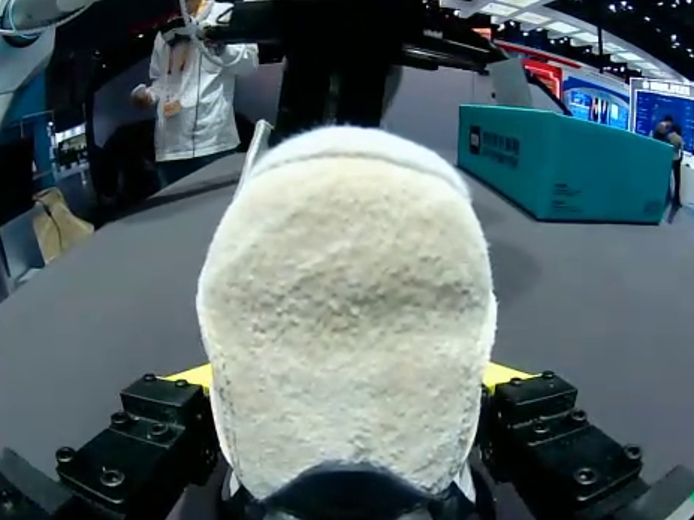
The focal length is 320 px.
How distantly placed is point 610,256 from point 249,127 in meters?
2.607

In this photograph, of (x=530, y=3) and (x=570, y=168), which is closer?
(x=570, y=168)

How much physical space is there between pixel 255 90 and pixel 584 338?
8.790ft

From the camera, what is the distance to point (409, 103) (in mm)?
2278

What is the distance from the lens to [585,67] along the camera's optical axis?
3.944 metres

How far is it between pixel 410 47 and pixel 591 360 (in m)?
0.204

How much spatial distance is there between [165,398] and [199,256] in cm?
23.8

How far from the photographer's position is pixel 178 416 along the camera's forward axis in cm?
6.5

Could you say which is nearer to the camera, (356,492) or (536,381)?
(356,492)

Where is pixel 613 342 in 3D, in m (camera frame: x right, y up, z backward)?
(0.180, -0.059, -0.152)

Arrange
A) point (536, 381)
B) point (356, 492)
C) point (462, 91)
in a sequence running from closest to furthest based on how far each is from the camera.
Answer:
point (356, 492) < point (536, 381) < point (462, 91)

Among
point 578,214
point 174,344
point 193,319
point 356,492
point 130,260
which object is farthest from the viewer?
point 578,214

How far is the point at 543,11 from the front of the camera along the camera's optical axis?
12.206ft

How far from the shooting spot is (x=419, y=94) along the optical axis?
7.361 feet

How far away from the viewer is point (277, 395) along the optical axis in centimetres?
5.9

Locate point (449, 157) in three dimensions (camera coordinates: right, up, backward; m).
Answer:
(0.265, 0.264, -0.761)

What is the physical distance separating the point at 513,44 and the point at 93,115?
6.322 metres

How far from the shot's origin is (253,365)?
60mm

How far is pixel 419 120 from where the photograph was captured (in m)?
2.335

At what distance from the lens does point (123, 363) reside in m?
0.152

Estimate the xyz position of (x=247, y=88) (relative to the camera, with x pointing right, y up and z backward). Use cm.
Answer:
(-81.8, 139.1, -222.9)

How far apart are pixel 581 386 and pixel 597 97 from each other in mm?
6554

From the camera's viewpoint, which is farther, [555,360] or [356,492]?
[555,360]
